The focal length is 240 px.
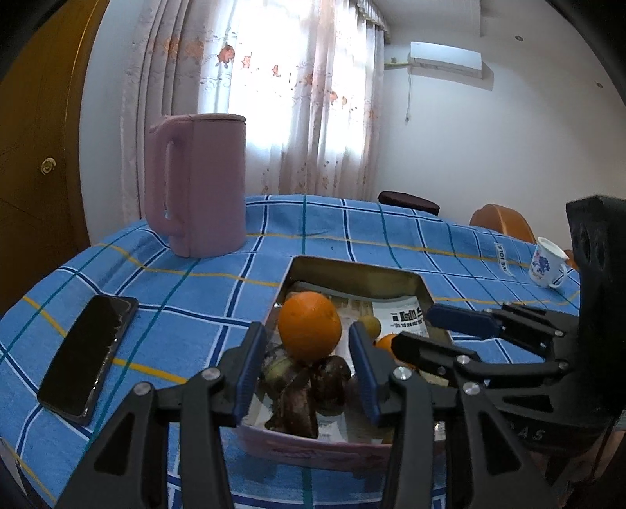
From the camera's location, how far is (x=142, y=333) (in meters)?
0.187

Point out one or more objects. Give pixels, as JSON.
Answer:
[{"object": "phone", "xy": [90, 356]}, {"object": "mug", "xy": [548, 264]}]

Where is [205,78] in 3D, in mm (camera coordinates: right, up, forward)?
(-427, 804, 714)

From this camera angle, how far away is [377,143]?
7.153 feet

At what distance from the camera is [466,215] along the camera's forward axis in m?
2.101

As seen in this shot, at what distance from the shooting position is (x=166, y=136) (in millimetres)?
221

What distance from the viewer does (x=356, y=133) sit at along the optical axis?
1914 millimetres

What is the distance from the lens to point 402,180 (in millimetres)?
2369

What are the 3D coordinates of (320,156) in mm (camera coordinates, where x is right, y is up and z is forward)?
(105, 782, 1558)

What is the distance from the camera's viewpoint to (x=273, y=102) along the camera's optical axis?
1071mm

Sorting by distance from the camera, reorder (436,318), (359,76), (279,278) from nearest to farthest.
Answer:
(436,318) → (279,278) → (359,76)

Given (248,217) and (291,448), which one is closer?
(291,448)

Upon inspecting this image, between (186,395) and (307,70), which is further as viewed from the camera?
(307,70)

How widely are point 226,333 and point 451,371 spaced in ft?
0.607

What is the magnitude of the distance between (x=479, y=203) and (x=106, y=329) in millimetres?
2817

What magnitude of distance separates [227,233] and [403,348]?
11.95 inches

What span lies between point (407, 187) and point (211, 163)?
8.325 feet

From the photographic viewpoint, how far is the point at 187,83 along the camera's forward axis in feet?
2.102
